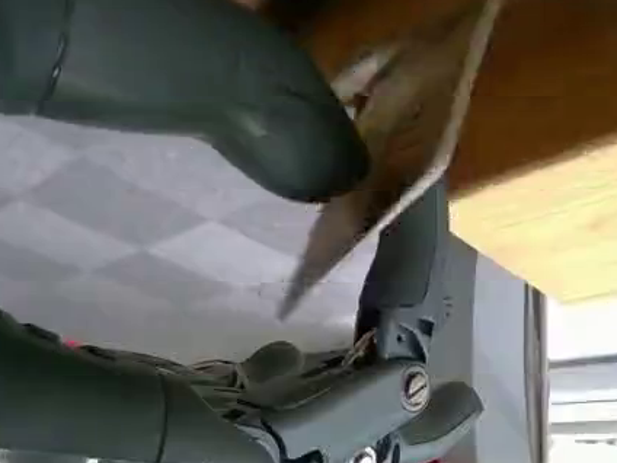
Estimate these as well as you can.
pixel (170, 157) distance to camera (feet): 6.5
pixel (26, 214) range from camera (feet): 8.2
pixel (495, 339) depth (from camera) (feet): 4.3
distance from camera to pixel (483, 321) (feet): 4.2
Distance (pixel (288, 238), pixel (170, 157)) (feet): 2.0
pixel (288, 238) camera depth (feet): 7.8
